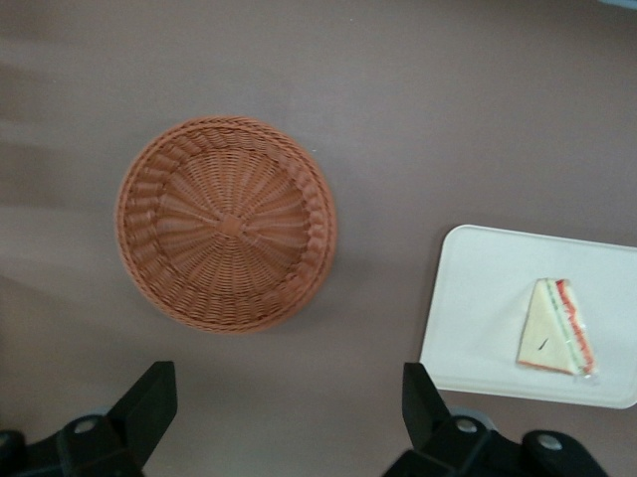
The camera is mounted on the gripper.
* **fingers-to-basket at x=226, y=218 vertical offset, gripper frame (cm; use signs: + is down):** -2.4
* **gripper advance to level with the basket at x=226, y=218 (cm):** 39.4
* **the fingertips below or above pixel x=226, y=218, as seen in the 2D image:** below
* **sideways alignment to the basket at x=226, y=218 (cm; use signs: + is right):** -12.0
